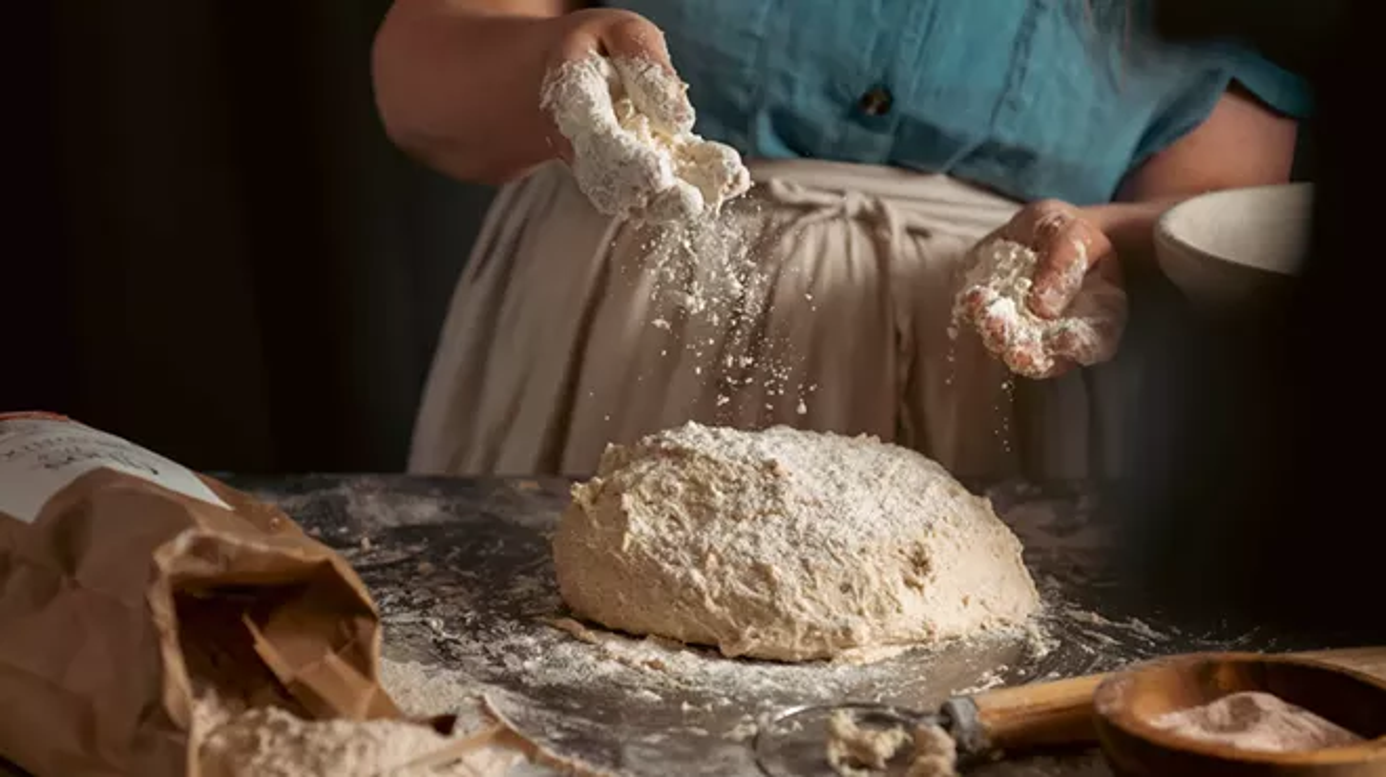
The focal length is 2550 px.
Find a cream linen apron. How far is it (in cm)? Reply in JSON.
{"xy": [738, 330], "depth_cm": 163.2}
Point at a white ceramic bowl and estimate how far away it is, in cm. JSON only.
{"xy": [1235, 242], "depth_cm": 154.9}
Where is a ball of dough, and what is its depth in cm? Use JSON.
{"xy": [786, 547], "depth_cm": 142.6}
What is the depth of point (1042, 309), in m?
1.58
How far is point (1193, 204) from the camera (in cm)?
158.1
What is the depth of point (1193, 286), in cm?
155.9
